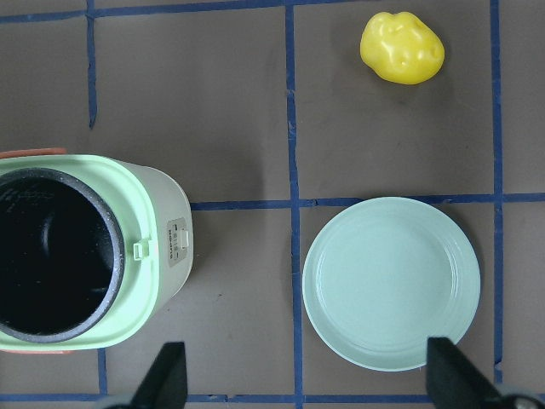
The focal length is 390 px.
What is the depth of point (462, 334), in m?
0.458
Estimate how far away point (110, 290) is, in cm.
31.0
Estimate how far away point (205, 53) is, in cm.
47.7
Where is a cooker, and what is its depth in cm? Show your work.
Pixel: (161, 238)
Opposite edges: (96, 156), (96, 348)
Span in pixels = 348 − 156 = 192 px
Physical span ≈ 15.9 cm
Depth = focal length × physical span ÷ span in pixels = 390 × 15.9 ÷ 192 = 32.3 cm
